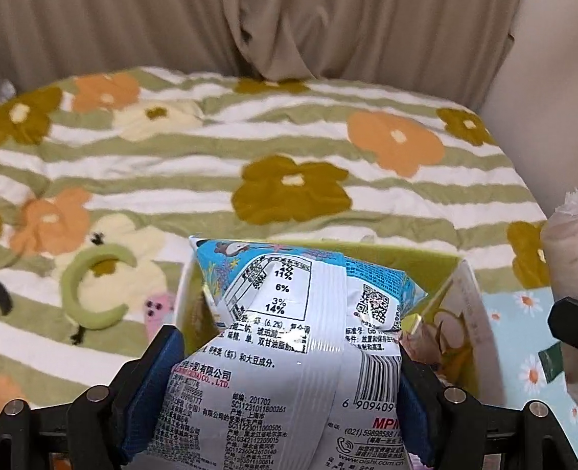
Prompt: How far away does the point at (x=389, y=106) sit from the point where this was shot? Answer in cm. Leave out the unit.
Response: 97.4

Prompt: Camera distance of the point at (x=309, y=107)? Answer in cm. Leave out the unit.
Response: 85.7

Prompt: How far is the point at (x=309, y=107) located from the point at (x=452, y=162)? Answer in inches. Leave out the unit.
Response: 17.6

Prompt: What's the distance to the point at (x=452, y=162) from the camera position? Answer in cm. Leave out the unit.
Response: 82.3

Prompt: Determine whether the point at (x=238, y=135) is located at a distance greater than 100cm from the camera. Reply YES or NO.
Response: NO

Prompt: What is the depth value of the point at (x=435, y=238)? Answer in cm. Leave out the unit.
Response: 66.7

